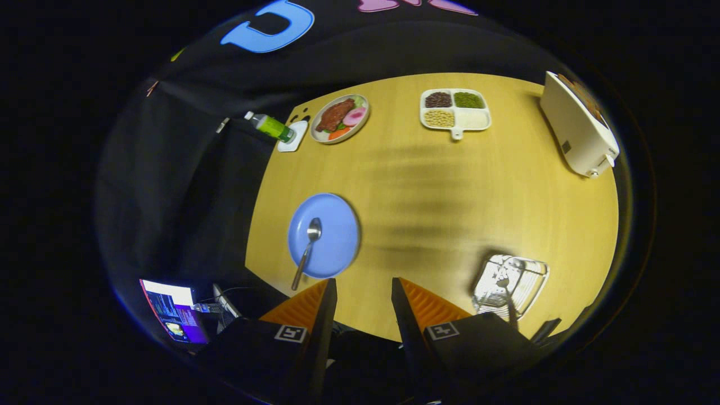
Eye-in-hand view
Prompt: I'd like the distance from the camera to the green bottle located at <270, 126>. A rough figure will do.
Response: 20 in

Prompt: I'd like the distance from the camera to the blue plate located at <337, 247>. A rough figure will do.
Response: 15 in

Prompt: I'd like the distance from the camera to the white divided tray located at <475, 119>. A rough figure will do.
Response: 11 in

Prompt: I'd like the distance from the camera to the white coaster located at <293, 145>. A rough figure will do.
Response: 22 in

Prompt: I'd like the distance from the camera to point <505, 174>. A rough figure will do.
Response: 10 in

